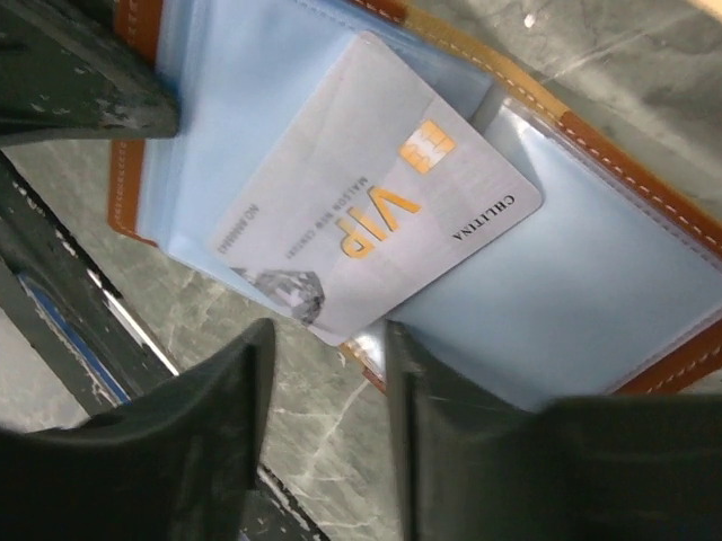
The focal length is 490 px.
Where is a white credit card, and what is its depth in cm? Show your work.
Pixel: (381, 194)
Edges: (284, 134), (436, 278)
Size in the image = sqrt((436 - 284)**2 + (278 - 134)**2) = 209 px
Physical size ~ 5.5 cm
Distance = focal length * physical size / size in the image = 490 * 5.5 / 209 = 12.9 cm
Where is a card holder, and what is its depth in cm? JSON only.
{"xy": [617, 295], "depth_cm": 11.7}
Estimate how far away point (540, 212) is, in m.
0.12
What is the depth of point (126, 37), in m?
0.11
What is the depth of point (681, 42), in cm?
9.2
